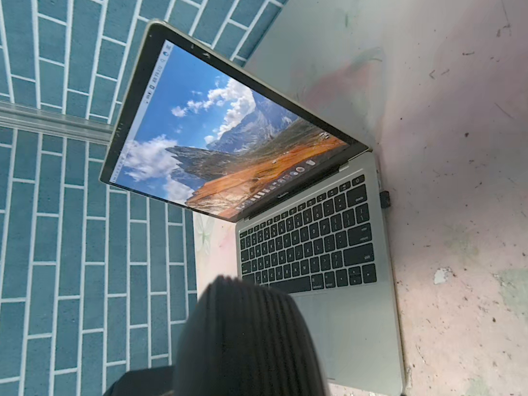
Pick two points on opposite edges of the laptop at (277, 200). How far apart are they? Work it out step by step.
Actual span ≈ 28.8 cm
Endpoints: (132, 74), (396, 304)
Apparent span = √((396 - 132)² + (304 - 74)²) = 350 px
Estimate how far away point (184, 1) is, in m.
0.49
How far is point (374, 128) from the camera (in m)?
0.33
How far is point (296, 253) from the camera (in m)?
0.41
